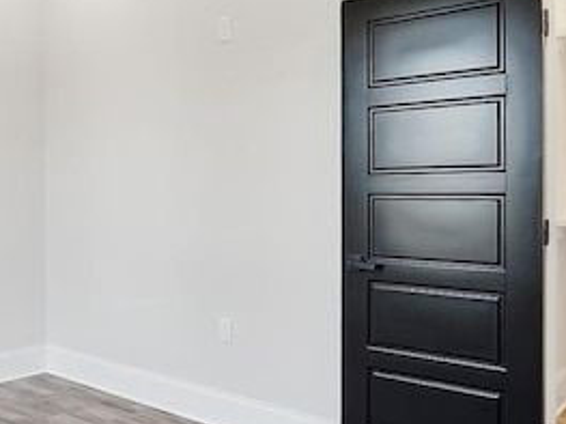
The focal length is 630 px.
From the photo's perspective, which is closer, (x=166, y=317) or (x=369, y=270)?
(x=369, y=270)

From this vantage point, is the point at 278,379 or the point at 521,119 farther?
the point at 278,379

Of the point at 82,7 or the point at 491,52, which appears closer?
the point at 491,52

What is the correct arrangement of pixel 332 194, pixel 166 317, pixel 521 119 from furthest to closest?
pixel 166 317, pixel 332 194, pixel 521 119

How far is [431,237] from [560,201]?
198 cm

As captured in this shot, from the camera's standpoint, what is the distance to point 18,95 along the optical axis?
4.22m

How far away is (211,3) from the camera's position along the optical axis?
3518 mm

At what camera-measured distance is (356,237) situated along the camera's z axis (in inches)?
116

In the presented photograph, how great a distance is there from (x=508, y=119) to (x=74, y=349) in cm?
313

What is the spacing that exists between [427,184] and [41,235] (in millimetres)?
2879

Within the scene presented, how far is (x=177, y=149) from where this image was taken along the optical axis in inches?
145

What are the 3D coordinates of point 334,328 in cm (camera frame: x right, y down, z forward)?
(22, 55, 310)

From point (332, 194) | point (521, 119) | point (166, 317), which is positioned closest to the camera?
point (521, 119)

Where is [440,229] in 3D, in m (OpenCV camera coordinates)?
(0.62, 0.07, 2.74)

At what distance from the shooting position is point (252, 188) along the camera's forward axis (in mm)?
3378

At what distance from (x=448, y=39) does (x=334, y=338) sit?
1430 millimetres

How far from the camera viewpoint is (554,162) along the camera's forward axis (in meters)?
2.61

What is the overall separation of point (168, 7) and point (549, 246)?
2.43 meters

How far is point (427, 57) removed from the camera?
9.01 feet

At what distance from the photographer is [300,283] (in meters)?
3.21

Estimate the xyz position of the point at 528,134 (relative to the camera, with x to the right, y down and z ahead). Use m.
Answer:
(0.88, -0.29, 2.54)

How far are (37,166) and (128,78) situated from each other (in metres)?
1.05

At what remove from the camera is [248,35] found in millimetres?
3379
